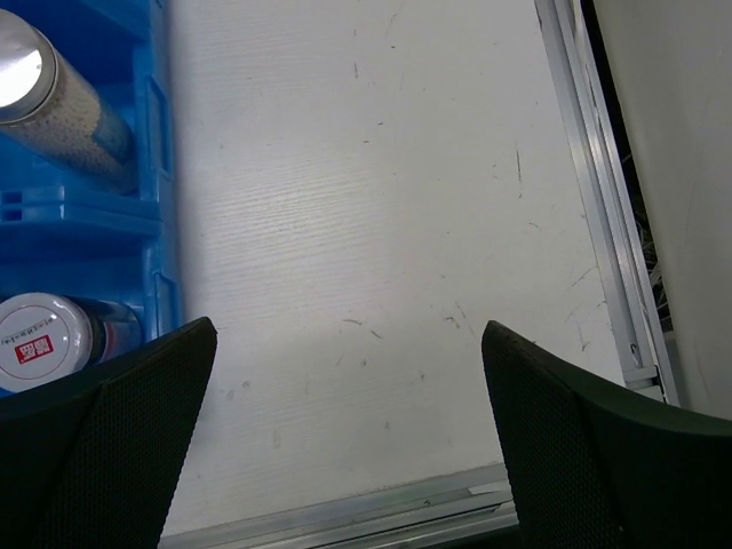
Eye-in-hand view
Q1. How far is the metal rail at (595,195) from where the fingertips are? Tell me briefly.
A1. Around 372mm, I'd say.

